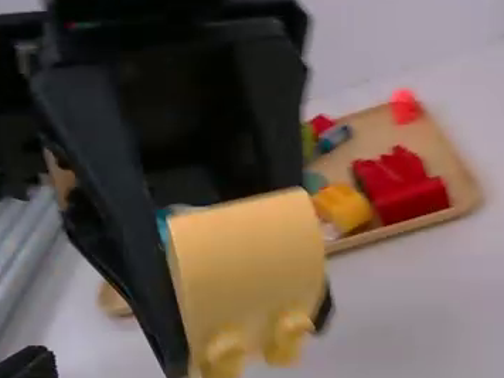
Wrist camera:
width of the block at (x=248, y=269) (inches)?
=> Side to side, the width of the block at (x=248, y=269) is about 1.3 inches.
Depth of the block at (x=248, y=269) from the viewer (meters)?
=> The block at (x=248, y=269) sits 0.120 meters from the camera.
